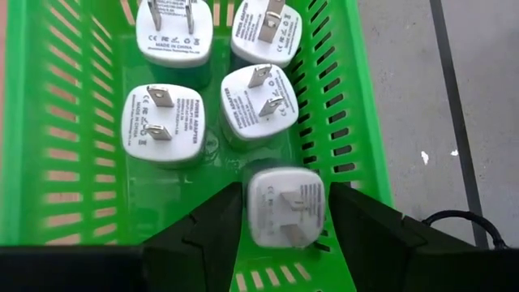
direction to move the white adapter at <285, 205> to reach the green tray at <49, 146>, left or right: left
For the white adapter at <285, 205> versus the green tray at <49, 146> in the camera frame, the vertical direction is down.
